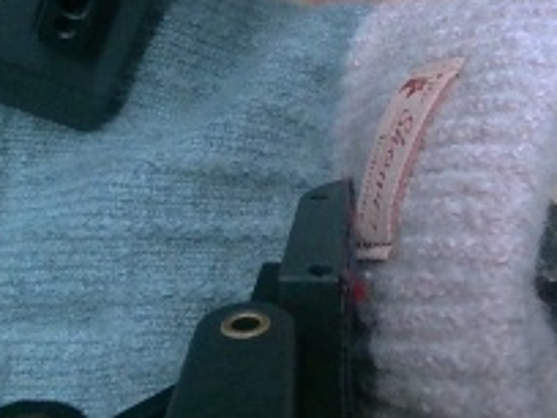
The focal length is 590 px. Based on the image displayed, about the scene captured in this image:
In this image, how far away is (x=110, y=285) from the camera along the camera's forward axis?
10.9 cm

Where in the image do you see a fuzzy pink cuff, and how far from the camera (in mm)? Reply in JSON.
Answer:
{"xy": [470, 225], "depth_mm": 75}

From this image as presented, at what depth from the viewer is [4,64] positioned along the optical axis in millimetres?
132

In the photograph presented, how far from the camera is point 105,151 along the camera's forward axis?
12.1cm

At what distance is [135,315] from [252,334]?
0.05 metres

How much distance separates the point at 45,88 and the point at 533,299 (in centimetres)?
10.7

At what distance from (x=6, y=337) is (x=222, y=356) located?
0.06 meters

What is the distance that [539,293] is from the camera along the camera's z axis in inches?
2.87

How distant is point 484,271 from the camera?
7.2 cm

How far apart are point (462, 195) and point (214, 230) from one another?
5.3 cm

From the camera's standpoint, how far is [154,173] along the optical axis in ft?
0.38

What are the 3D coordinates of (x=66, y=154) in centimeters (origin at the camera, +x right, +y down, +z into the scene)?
(-4.2, -1.1, 12.7)

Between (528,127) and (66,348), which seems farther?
(66,348)

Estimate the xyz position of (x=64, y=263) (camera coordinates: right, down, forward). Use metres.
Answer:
(-0.037, 0.010, 0.111)

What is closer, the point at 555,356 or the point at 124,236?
the point at 555,356

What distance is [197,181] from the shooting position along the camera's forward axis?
115 millimetres

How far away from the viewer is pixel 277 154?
0.12m
